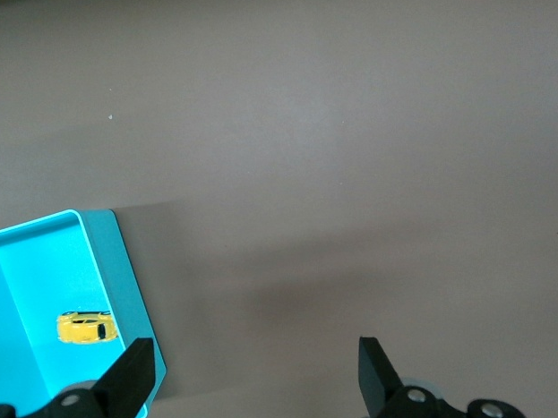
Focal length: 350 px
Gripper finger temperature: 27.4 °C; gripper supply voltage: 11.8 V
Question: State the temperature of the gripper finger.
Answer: The gripper finger temperature is 27.4 °C.

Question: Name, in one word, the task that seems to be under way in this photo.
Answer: Tidying

Question: The spot at (184,293) is how far from the camera? Report lengths in mm.
Answer: 579 millimetres

Question: From the camera, how far is the spot at (390,123)? Report lengths in mm.
Answer: 531 millimetres

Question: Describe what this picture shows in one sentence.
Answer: A small yellow toy car sits in a bright blue bin on a plain grey surface, with two black gripper fingers at the bottom edge.

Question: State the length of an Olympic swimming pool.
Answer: An Olympic swimming pool is 50 metres long.

Question: Distance of the tray @ (124,272) from the lens? Report lengths in mm.
Answer: 542 millimetres

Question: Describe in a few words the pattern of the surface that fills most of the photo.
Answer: Plain, with soft shadows

